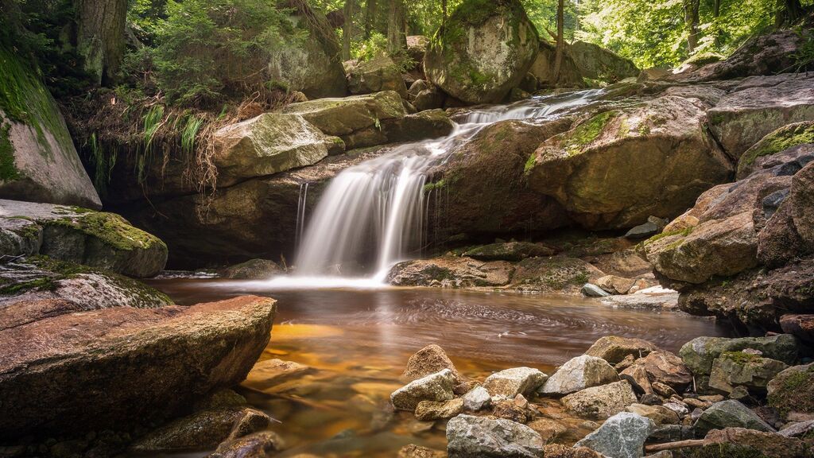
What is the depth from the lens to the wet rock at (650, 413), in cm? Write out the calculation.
Edges: (624, 410), (678, 416)
True size across the view ≈ 29.2 cm
Size in the image = √((678 - 624)² + (416 - 410)²) = 54 px
Focal length ≈ 430 px
Distance from the camera = focal length × true size / size in the image = 430 × 29.2 / 54 = 232.5 cm
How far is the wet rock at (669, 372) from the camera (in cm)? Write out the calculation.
Edges: (640, 362), (692, 379)
True size across the view ≈ 36.7 cm
Size in the image = √((692 - 640)² + (379 - 362)²) = 55 px
Distance from the camera = focal length × true size / size in the image = 430 × 36.7 / 55 = 286.9 cm
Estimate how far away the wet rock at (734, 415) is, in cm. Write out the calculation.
Edges: (694, 431), (771, 426)
True size across the view ≈ 36.4 cm
Size in the image = √((771 - 694)² + (431 - 426)²) = 77 px
Distance from the camera = focal length × true size / size in the image = 430 × 36.4 / 77 = 203.3 cm
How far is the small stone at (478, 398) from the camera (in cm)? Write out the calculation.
Edges: (464, 408), (489, 393)
True size across the view ≈ 17.1 cm
Size in the image = √((489 - 464)² + (408 - 393)²) = 29 px
Distance from the camera = focal length × true size / size in the image = 430 × 17.1 / 29 = 253.6 cm
